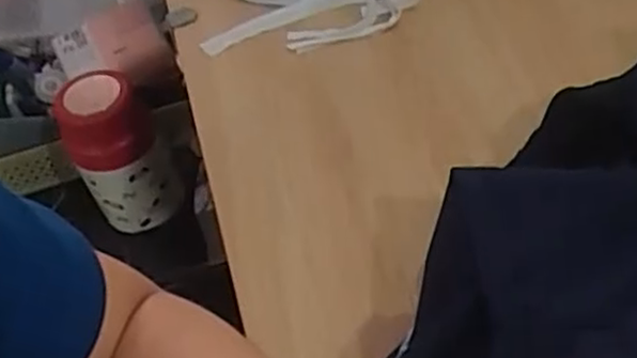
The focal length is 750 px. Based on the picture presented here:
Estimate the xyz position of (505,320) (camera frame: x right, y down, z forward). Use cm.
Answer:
(8.8, 6.7, 35.2)

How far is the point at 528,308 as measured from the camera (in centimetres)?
34.9

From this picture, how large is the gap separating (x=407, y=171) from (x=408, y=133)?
3.7 centimetres

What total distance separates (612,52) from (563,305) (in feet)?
0.974

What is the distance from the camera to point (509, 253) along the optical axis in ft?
1.209

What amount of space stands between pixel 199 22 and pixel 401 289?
0.314 meters

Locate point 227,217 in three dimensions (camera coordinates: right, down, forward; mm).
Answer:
(-62, 26, 533)

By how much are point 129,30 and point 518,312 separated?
0.734 metres

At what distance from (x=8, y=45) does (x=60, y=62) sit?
109mm

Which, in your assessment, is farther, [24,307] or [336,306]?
[336,306]

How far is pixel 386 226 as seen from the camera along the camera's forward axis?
509 mm

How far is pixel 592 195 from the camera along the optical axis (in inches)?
14.49

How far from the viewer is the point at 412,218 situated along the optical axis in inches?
19.94

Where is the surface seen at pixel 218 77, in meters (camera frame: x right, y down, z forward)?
(-0.079, -0.081, 0.609)

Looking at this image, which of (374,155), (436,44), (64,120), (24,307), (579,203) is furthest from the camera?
(64,120)

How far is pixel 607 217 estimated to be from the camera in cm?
35.7

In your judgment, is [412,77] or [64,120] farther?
[64,120]

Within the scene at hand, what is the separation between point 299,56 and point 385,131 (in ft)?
0.365

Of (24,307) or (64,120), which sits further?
(64,120)

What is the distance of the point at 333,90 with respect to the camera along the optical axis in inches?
23.00

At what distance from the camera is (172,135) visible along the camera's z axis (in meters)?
1.011

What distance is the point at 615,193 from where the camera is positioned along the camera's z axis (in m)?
0.365

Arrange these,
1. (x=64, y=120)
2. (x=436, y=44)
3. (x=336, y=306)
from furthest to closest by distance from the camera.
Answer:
(x=64, y=120) > (x=436, y=44) > (x=336, y=306)
